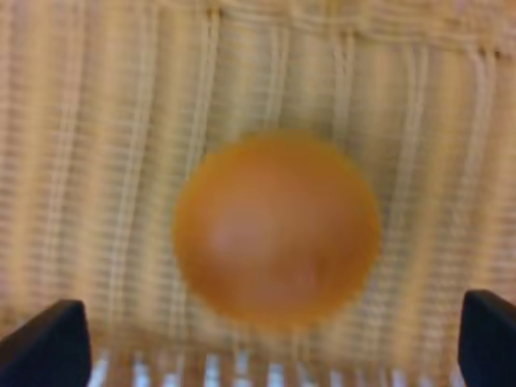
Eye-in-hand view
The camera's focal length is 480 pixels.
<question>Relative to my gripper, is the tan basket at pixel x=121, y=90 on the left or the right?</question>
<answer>left</answer>
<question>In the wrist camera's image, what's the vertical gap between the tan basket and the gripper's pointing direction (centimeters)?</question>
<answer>up by 3.9</answer>
